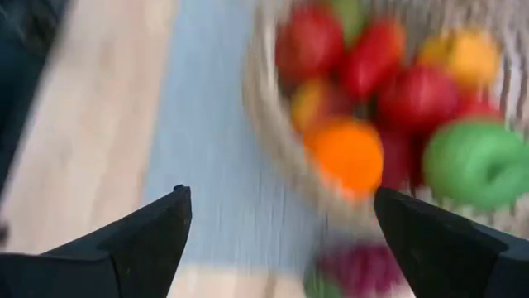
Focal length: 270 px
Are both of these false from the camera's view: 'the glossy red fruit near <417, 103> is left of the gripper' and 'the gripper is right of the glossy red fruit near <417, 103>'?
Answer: yes
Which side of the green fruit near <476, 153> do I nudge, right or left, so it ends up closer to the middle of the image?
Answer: right
